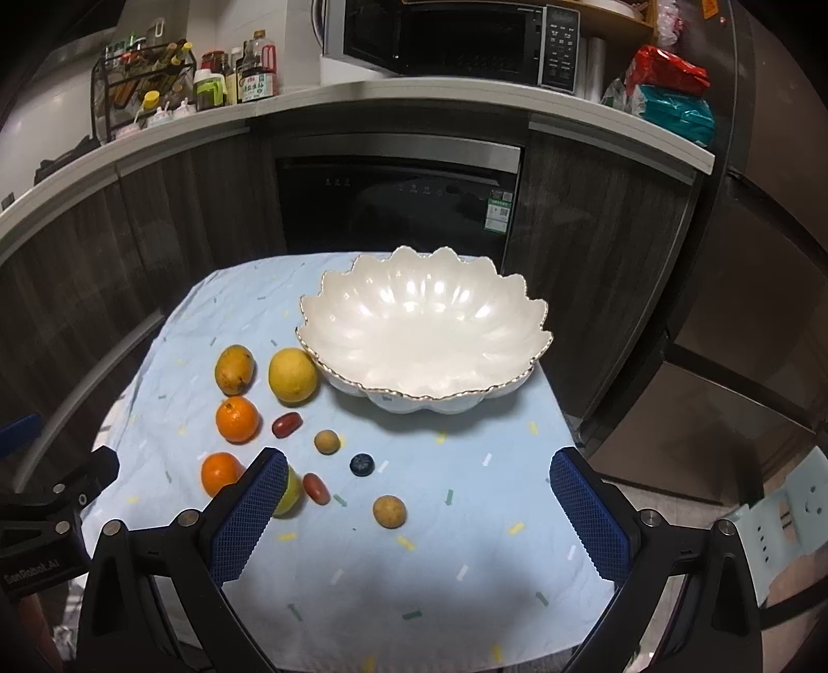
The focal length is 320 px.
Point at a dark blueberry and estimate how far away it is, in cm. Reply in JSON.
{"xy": [361, 464], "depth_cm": 26.6}
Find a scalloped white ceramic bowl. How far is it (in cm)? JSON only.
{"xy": [425, 337], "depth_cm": 40.0}
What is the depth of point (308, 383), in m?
0.310
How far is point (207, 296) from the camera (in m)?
0.459
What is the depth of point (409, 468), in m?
0.277
